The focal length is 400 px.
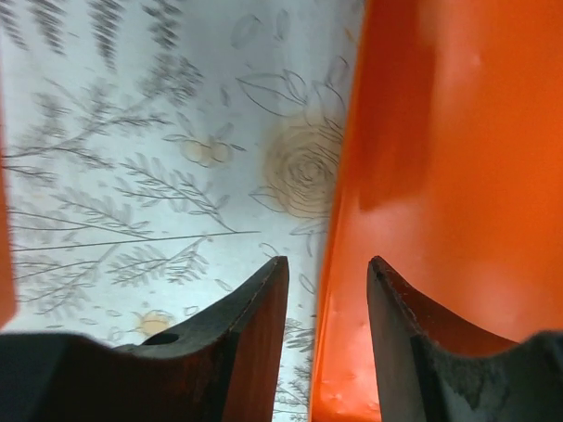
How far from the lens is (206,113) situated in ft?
0.512

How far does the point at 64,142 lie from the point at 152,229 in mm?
48

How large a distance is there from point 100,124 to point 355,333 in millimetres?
149

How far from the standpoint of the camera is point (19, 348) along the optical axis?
0.037 meters

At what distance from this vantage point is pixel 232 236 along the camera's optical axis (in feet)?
0.595

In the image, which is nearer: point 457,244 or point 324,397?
point 457,244

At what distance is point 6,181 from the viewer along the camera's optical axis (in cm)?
18.0

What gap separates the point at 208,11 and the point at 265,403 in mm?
124

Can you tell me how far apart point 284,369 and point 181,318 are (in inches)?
2.45

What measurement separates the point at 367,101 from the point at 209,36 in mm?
60

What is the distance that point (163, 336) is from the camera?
8.2 cm

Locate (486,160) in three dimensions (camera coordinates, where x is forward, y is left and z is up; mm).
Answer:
(151, -81, 20)

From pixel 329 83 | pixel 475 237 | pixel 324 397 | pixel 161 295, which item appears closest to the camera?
pixel 329 83

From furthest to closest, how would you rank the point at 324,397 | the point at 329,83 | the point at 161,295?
the point at 324,397 → the point at 161,295 → the point at 329,83

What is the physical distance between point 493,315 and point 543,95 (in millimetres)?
109

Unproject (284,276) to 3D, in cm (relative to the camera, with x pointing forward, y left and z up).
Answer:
(14.0, -0.1, -2.3)

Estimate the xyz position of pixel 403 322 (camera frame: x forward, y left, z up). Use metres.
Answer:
(0.082, -0.026, -0.024)

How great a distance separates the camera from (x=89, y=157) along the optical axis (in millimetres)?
170

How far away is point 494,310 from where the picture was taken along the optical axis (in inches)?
7.33

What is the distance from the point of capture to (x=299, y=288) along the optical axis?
19.2cm

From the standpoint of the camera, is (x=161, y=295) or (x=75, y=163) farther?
(x=161, y=295)

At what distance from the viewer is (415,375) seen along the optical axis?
62mm

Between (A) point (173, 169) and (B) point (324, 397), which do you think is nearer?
(A) point (173, 169)
